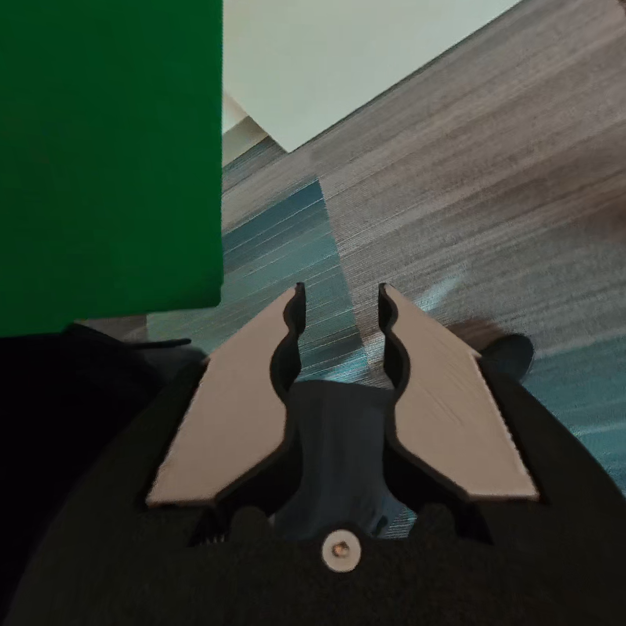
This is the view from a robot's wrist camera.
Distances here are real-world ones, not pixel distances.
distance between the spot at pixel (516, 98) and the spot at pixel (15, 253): 45.3 inches
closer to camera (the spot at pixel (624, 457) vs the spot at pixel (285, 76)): the spot at pixel (624, 457)
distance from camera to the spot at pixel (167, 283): 5.0 inches
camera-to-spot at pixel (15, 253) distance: 3.7 inches
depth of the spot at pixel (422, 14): 36.3 inches
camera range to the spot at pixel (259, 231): 51.6 inches
